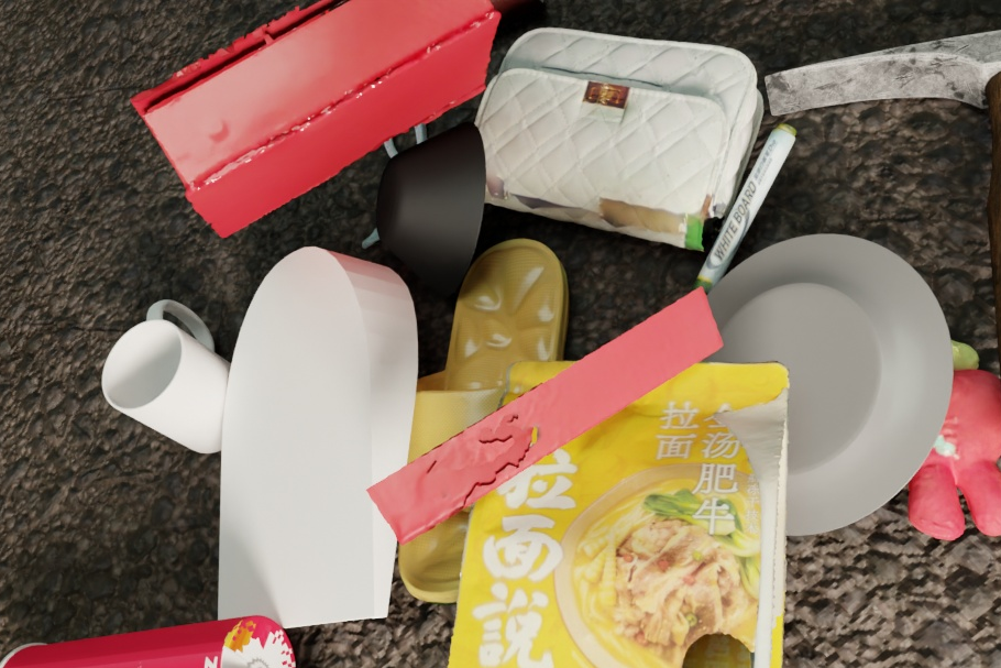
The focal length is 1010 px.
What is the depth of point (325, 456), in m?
0.670
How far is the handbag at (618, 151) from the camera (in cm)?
70.6
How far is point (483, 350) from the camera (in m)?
0.629
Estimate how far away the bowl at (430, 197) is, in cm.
71.3
